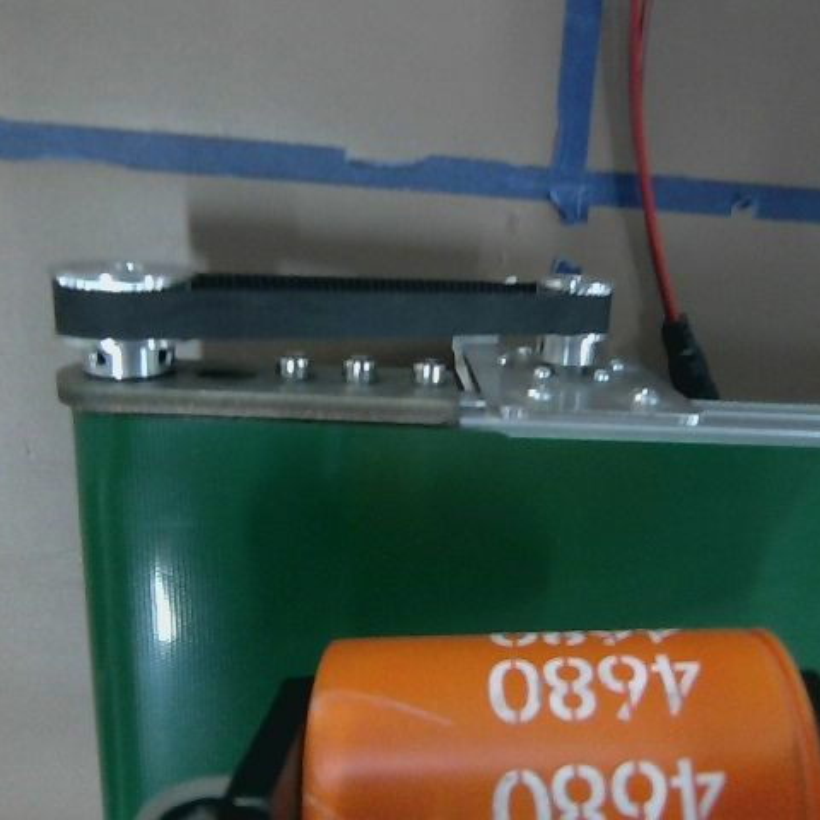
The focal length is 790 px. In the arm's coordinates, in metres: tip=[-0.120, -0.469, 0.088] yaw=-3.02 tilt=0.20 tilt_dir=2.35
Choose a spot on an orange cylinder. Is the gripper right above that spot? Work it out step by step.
Orange cylinder: at (643, 725)
Where the gripper would land: (523, 631)
Error right in the picture ≈ 0.007 m
Error up in the picture ≈ 0.022 m (measured parallel to the ground, though from here the point appears below the landing spot)
Picture right, in the arm's axes = (cos(yaw), sin(yaw)) = (cos(-3.02), sin(-3.02)) = (-0.993, -0.121)
Picture up, in the arm's axes = (-sin(yaw), cos(yaw)) = (0.121, -0.993)
Move = error right × picture right + error up × picture up = 0.007 × (-0.993, -0.121) + 0.022 × (0.121, -0.993) = (-0.004, -0.023) m
Target = tip + move = (-0.120, -0.469) + (-0.004, -0.023) = (-0.124, -0.492) m
Distance to move = √((-0.004)² + (-0.023)²) = 0.023 m
Lined up (within 0.02 m)? 0.023 ≥ 0.02, so no
